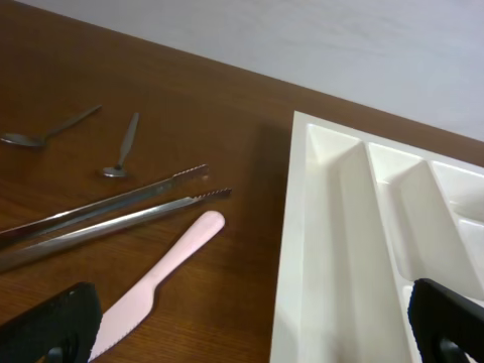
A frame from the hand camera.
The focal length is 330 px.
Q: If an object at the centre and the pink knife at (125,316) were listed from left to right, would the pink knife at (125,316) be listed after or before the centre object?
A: before
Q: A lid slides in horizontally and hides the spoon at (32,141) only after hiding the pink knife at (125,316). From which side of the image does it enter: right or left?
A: right
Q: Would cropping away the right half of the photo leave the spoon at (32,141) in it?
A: yes
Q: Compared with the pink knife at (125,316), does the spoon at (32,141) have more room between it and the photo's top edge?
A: no
